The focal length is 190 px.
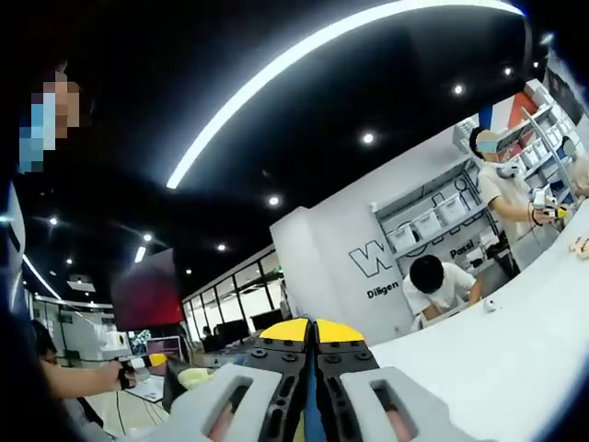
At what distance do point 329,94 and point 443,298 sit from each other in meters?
2.376

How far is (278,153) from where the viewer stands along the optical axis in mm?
2593

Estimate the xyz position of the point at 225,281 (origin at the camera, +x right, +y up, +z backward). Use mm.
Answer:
(-2167, -1383, -4852)

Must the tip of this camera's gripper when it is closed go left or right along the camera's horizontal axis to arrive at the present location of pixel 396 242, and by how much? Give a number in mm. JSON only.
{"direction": "right", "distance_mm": 988}

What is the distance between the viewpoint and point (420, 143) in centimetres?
247.3

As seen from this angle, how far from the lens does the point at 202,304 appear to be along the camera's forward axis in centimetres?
523.4

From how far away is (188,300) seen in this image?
5.792 meters

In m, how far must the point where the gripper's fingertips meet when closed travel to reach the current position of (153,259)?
1.014

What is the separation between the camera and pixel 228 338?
2650mm

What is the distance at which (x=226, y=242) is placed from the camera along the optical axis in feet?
13.462

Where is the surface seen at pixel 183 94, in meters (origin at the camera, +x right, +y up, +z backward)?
(-1.208, 1.344, -1.283)

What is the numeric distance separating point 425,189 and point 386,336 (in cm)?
205.4

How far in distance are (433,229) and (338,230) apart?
149.1 centimetres

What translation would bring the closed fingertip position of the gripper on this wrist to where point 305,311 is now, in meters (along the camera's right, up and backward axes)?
(-0.023, -1.155, -2.599)

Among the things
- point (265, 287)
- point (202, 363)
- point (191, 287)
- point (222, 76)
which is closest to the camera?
point (222, 76)

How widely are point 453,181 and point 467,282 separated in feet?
6.348

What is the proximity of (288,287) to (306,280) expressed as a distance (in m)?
0.343

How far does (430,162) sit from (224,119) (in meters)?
2.733

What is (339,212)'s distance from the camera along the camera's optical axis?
10.009ft

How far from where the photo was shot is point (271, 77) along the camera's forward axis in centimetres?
111.6

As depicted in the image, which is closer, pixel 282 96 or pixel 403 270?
pixel 282 96

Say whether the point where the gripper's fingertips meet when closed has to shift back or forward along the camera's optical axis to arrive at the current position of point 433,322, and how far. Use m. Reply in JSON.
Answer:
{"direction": "forward", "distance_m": 0.820}

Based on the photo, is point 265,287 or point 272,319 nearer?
point 272,319

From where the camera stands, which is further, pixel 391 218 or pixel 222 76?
pixel 391 218

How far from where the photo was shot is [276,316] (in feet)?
11.502

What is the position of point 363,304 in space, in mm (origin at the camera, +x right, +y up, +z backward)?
(834, -1063, -2574)

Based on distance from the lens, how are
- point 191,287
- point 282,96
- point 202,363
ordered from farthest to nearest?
1. point 191,287
2. point 202,363
3. point 282,96
